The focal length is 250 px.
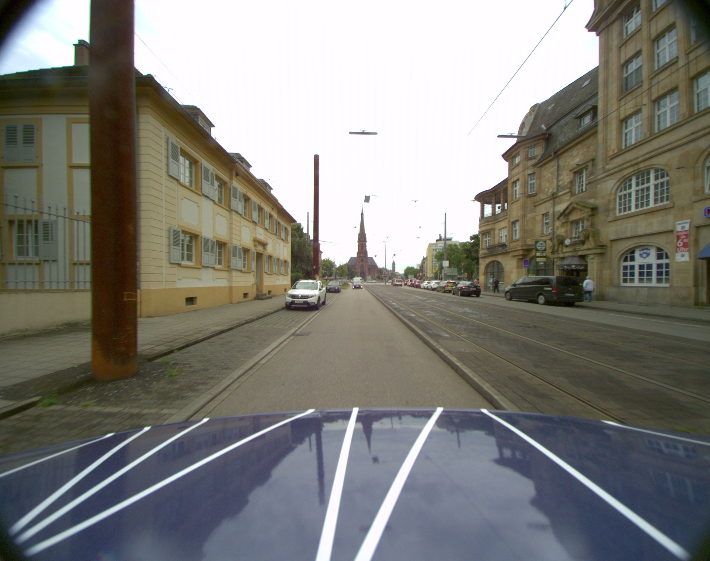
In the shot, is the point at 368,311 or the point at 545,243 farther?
the point at 545,243

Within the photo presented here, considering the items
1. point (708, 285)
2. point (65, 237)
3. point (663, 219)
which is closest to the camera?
point (65, 237)

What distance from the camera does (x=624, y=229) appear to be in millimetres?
15362

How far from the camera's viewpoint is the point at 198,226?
10.8m

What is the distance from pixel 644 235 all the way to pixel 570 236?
499cm

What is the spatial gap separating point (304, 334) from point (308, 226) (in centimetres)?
3681

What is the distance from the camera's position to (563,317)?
10796 mm

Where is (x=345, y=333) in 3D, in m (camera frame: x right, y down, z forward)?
(-0.37, 1.59, 7.93)

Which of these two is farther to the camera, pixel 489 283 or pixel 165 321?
pixel 489 283

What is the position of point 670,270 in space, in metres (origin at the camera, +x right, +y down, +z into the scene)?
(16.63, -0.68, 13.21)

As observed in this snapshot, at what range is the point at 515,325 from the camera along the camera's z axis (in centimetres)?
841

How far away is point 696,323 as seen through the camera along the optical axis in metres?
9.88

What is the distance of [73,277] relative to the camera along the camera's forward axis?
8254 mm

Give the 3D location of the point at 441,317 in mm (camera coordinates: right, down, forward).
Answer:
(3353, 1360, 9833)

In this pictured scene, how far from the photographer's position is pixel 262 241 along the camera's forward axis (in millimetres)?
16776

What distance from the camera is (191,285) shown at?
10.3 metres

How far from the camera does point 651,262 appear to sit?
46.9 ft

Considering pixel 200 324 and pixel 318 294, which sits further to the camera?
pixel 318 294

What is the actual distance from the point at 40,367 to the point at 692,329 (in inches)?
693

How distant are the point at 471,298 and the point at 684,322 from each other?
10812 millimetres

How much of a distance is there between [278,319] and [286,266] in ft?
48.2

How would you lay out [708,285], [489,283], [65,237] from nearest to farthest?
[65,237], [708,285], [489,283]

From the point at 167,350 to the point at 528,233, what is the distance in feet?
91.4
